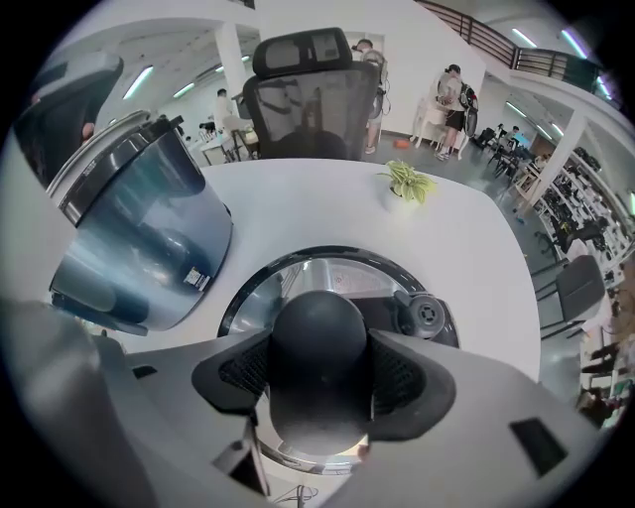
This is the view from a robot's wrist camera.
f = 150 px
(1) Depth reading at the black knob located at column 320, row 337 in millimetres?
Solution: Roughly 74 mm from the viewpoint.
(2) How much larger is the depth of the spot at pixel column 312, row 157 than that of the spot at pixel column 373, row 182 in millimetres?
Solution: Something like 333 mm.
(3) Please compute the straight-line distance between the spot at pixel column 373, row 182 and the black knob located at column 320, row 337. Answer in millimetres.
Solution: My estimate is 249 mm.
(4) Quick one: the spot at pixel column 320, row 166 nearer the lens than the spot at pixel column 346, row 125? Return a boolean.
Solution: True
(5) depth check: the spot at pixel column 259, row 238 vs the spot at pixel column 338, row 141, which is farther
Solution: The spot at pixel column 338, row 141 sits farther back.
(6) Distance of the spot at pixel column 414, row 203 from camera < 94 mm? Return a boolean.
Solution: False
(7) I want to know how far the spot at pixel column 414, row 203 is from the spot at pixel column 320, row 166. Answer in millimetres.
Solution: Estimated: 193 mm.
